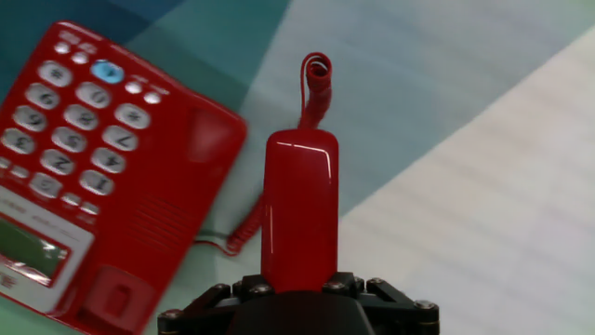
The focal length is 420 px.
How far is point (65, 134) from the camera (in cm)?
30.1
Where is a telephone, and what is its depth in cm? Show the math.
Pixel: (121, 147)
Edges: (28, 307), (151, 66)
Span in the image = √((151 − 28)² + (307 − 66)²) = 271 px
Actual span ≈ 19.4 cm
Depth = focal length × actual span / span in the image = 420 × 19.4 / 271 = 30.1 cm
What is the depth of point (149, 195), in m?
0.312
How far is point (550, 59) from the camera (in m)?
0.334
